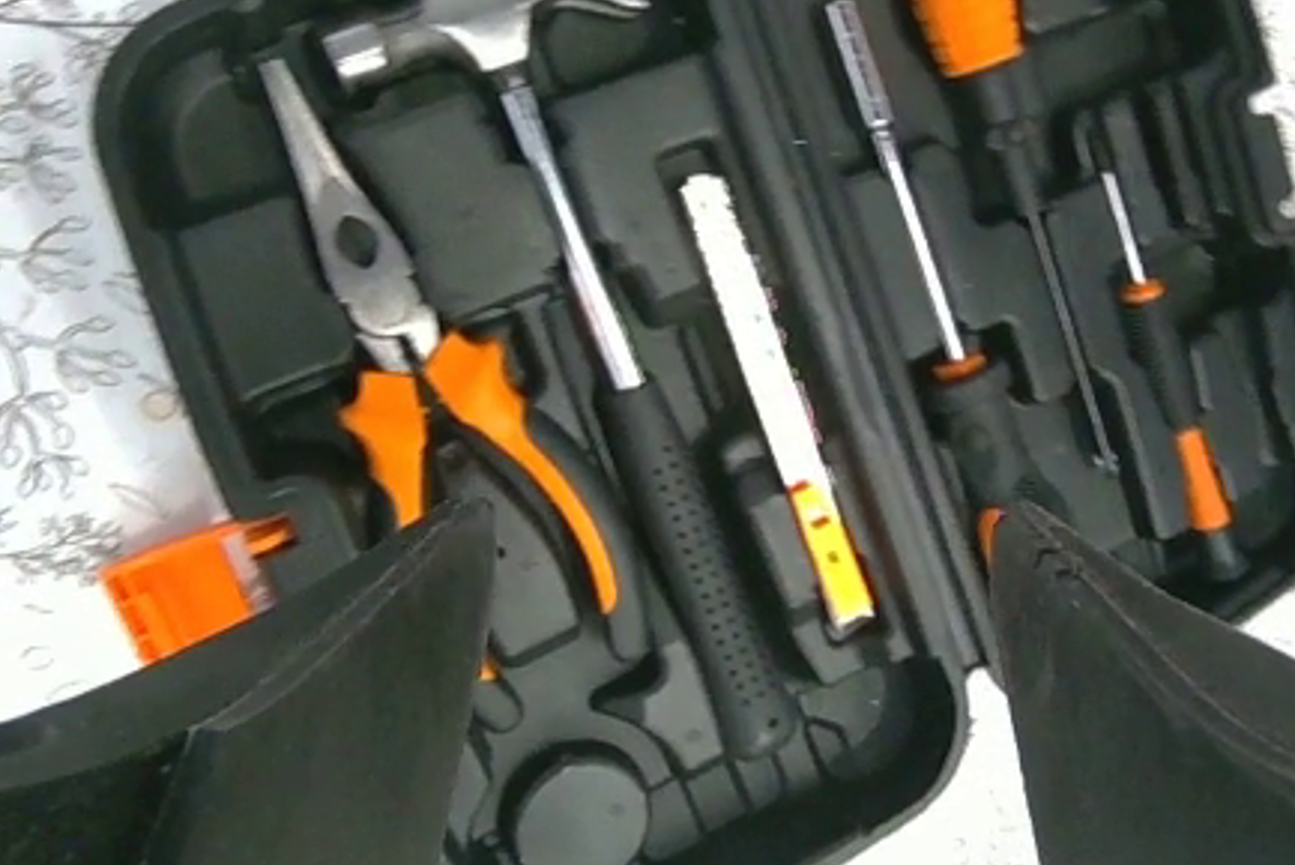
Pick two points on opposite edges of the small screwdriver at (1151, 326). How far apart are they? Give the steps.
Actual span ≈ 12.8 cm
Edges: (1100, 172), (1234, 576)
Span in pixels = sqrt((1234 - 1100)^2 + (576 - 172)^2) = 426 px
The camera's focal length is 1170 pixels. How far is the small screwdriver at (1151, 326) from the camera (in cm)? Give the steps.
Depth = focal length * actual span / span in pixels = 1170 * 12.8 / 426 = 35.2 cm
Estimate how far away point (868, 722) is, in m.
0.33
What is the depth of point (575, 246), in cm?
27.8
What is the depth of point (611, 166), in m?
0.28
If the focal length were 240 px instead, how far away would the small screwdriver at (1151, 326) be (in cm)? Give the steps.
Depth = focal length * actual span / span in pixels = 240 * 12.8 / 426 = 7.2 cm
